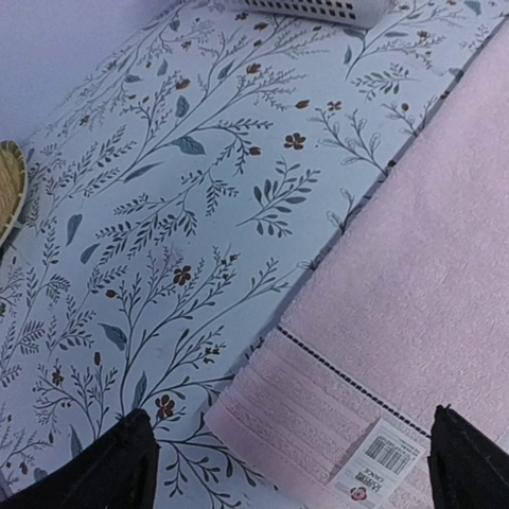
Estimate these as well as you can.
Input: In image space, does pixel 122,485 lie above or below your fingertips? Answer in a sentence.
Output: Pixel 122,485 appears below the fingertips in the photo.
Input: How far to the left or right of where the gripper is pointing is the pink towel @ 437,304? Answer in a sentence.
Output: Lining my fingers up with the pink towel @ 437,304 takes a sideways move of 83 mm to the right.
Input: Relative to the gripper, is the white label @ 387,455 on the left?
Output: no
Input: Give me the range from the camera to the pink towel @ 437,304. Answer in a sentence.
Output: From the viewpoint of this photo, the pink towel @ 437,304 is 195 mm away.
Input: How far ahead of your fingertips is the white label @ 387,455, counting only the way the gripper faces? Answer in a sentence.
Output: The axial distance from the jaws to the white label @ 387,455 is 44 mm.
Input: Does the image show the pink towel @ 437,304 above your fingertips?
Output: Yes.
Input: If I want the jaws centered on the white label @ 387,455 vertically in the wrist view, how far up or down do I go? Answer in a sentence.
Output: Looking through the wrist camera, the vertical separation between the gripper's forward line and the white label @ 387,455 is 88 mm down.
